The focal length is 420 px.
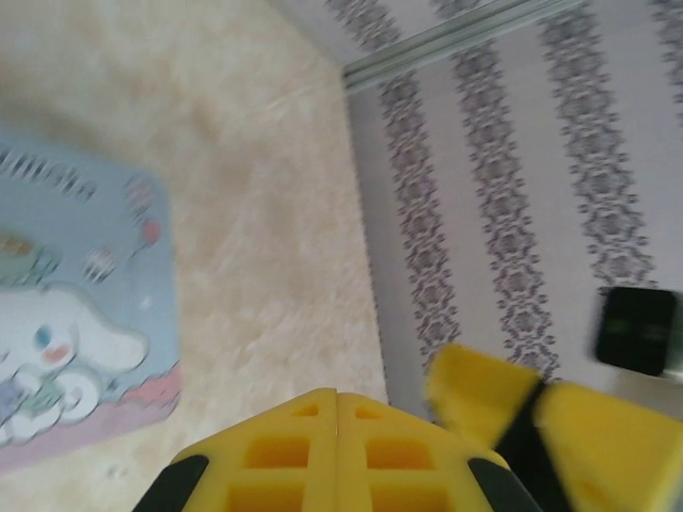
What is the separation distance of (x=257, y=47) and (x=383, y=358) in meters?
0.507

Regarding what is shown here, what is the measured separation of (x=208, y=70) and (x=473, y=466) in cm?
42.4

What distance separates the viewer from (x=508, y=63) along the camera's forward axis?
2.162ft

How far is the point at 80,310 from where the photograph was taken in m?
0.179

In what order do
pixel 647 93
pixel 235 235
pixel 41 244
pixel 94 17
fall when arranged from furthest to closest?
pixel 647 93, pixel 235 235, pixel 94 17, pixel 41 244

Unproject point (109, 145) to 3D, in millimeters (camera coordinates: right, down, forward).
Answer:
(-157, -80, 291)

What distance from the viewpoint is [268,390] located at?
0.394m

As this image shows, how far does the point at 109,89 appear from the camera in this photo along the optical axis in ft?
0.982

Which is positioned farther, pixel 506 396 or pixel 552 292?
pixel 552 292

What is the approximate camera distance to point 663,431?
11.7 centimetres

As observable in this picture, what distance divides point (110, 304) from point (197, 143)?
21.8 cm

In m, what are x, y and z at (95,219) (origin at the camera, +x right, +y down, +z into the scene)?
(-0.110, -0.019, 0.192)

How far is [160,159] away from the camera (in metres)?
0.330

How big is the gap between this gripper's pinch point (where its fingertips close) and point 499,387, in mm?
131

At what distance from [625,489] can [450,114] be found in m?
0.669

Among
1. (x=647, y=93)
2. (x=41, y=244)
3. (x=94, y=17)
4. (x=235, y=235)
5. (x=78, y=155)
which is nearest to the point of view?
(x=41, y=244)

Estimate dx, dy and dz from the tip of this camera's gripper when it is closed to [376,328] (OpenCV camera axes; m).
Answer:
(0.063, 0.070, 0.550)

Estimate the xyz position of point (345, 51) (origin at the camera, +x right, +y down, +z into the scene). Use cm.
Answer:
(1.9, -35.6, 71.6)

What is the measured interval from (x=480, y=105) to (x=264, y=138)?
1.297 feet

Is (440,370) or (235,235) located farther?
(235,235)

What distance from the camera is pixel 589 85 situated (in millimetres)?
603

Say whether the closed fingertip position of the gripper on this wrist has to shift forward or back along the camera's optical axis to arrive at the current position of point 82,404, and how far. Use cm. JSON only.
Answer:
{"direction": "forward", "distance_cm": 7.9}

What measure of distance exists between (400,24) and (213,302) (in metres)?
0.564

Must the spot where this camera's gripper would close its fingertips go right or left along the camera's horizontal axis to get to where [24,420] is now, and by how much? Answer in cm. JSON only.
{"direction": "left", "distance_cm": 11.6}

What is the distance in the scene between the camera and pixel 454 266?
67.9 centimetres

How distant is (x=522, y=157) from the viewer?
64.1 cm

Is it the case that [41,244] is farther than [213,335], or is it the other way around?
[213,335]
